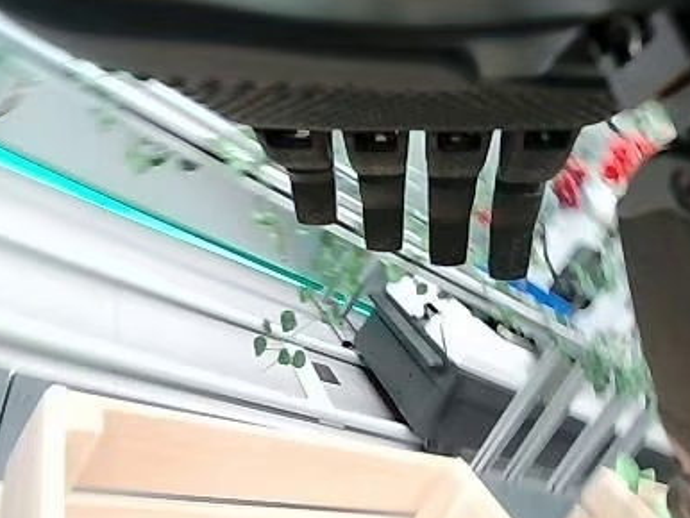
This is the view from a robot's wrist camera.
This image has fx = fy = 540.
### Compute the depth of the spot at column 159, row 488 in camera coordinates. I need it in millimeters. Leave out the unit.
341

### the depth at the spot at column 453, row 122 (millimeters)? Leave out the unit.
75

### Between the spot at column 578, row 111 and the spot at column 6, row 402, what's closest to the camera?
spot at column 578, row 111

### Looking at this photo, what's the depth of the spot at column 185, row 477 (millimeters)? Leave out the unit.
343

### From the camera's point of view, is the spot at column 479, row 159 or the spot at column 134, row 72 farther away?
spot at column 479, row 159

